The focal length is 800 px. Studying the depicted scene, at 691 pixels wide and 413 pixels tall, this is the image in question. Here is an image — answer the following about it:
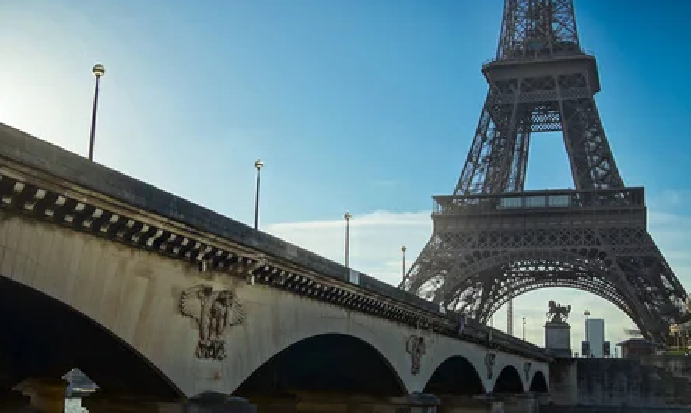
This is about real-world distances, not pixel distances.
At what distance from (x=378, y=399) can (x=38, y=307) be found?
24796 millimetres

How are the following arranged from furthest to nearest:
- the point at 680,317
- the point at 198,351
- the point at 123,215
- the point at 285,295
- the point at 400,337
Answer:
1. the point at 680,317
2. the point at 400,337
3. the point at 285,295
4. the point at 198,351
5. the point at 123,215

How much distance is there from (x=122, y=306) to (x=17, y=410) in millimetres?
10906

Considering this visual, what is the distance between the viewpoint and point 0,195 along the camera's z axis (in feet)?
49.0

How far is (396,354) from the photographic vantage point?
125 ft

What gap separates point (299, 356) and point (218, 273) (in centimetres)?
1700

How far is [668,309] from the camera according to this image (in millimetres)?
76651

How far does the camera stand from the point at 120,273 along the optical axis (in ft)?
60.7

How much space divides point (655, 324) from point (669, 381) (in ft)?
21.8

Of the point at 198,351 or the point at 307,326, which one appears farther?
the point at 307,326

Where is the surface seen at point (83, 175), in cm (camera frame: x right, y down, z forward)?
(-571, -68, 1717)

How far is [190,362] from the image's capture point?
2093cm

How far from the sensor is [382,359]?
36.8 metres

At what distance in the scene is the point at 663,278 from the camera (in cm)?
7807

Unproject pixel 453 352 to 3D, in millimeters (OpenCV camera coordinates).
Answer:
(6415, 8693, 47554)

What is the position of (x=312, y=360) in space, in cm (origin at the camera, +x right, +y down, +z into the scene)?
(-167, 766, 3960)

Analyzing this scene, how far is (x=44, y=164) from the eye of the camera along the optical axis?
15.9 m

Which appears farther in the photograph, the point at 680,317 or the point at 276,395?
the point at 680,317

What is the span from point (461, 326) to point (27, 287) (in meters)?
34.8

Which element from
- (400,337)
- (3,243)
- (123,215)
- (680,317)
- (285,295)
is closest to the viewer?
(3,243)

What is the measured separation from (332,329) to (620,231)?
182ft

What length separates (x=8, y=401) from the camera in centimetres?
2598
